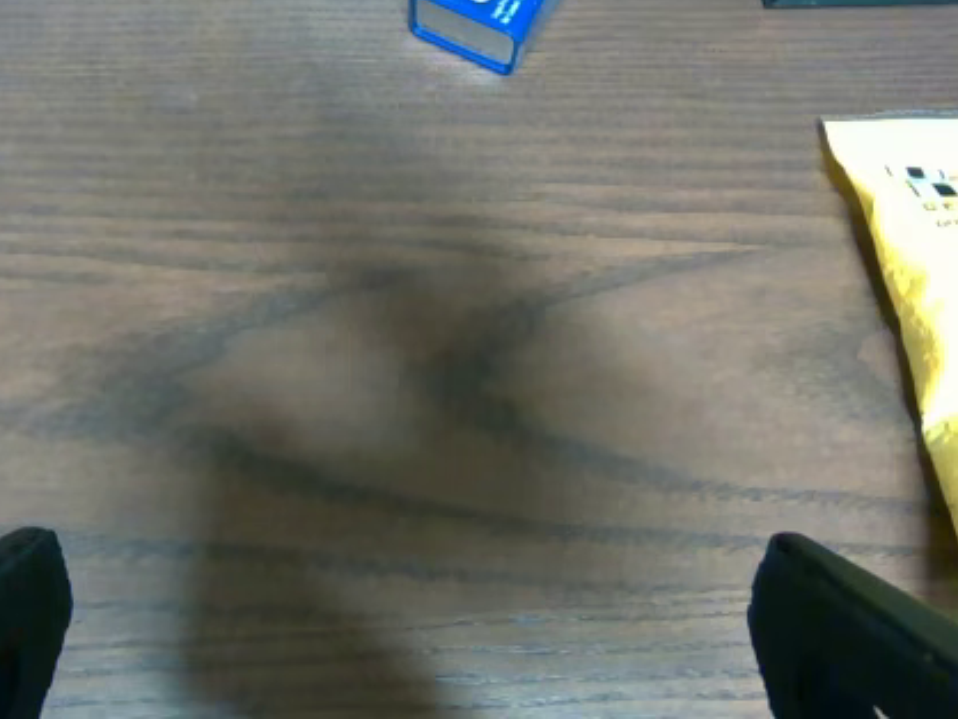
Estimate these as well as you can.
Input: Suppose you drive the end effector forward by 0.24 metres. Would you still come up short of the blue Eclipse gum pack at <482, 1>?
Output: No
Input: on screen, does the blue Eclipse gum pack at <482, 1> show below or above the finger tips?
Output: Above
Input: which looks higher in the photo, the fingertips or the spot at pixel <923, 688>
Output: The fingertips
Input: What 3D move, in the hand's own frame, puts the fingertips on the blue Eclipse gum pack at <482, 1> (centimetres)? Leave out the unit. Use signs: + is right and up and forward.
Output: (2.4, 5.7, 18.0)
